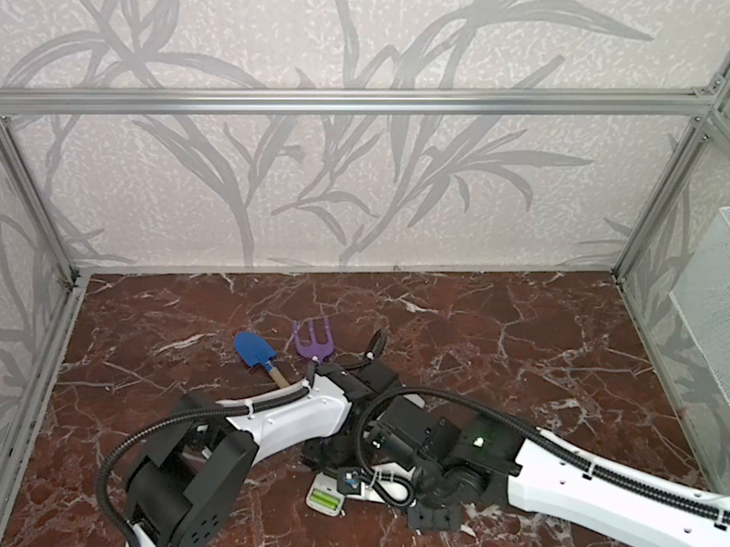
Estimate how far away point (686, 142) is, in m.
1.033
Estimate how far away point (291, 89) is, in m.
0.978
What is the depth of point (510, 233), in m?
1.229
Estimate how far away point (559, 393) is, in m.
1.062
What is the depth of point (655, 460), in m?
0.971
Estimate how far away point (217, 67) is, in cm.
94.6
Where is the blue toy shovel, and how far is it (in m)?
(254, 351), 1.111 m
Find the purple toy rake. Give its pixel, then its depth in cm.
(313, 349), 111.8 cm
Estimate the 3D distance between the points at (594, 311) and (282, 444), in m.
0.841
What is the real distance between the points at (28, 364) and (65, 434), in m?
0.227
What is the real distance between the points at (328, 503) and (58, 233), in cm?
77.8
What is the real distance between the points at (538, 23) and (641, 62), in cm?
19.3
